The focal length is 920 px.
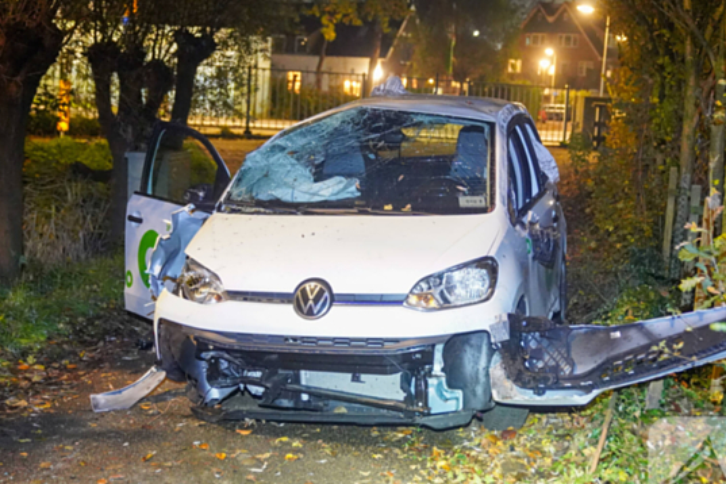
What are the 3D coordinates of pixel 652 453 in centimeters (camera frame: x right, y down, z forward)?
(147, 108, 466)

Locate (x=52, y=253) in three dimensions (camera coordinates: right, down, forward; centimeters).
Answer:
(-340, 13, 1019)

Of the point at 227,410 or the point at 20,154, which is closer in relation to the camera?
the point at 227,410

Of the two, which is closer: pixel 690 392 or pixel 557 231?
pixel 690 392

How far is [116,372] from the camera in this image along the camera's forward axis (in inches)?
270

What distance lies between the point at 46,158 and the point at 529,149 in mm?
8636

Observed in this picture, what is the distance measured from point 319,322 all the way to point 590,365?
1451mm

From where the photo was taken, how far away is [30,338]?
7363 mm

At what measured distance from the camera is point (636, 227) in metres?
10.4

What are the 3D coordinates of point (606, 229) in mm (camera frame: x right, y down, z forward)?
(2970, -157, 11211)

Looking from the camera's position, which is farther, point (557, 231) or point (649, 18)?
point (649, 18)

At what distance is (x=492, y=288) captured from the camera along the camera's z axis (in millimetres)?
4829

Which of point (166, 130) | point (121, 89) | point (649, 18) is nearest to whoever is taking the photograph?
point (166, 130)

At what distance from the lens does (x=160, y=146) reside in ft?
22.8

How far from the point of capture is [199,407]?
544 cm

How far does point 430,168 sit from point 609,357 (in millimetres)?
1803

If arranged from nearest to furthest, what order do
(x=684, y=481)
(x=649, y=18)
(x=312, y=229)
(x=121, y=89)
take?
1. (x=684, y=481)
2. (x=312, y=229)
3. (x=649, y=18)
4. (x=121, y=89)

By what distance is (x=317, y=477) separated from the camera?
4.81m

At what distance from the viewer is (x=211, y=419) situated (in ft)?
17.3

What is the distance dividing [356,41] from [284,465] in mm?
56762

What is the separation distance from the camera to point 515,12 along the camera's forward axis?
2056 inches

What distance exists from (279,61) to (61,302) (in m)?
50.0

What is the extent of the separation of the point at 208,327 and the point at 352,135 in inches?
76.5
